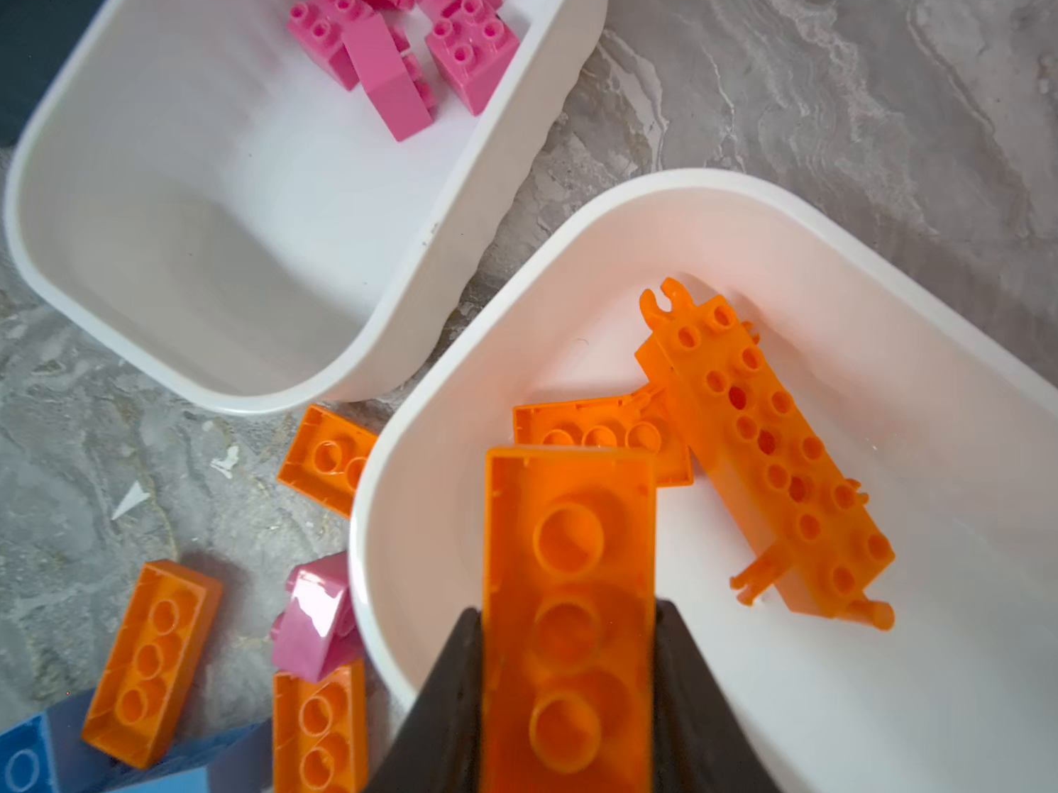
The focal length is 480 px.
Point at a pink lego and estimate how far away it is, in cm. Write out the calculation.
Position in the image: (472, 42)
Endpoints: (444, 78), (507, 26)
Apparent size = sqrt((507 - 444)**2 + (78 - 26)**2) = 82 px
Actual size ~ 3.3 cm
Distance from the camera = focal length * actual size / apparent size = 480 * 3.3 / 82 = 19.3 cm
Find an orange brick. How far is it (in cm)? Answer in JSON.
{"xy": [799, 509], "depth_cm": 14.7}
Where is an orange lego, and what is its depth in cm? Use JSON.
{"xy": [568, 622], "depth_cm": 8.2}
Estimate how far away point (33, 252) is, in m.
0.17
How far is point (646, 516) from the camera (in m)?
0.09
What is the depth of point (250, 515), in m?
0.21
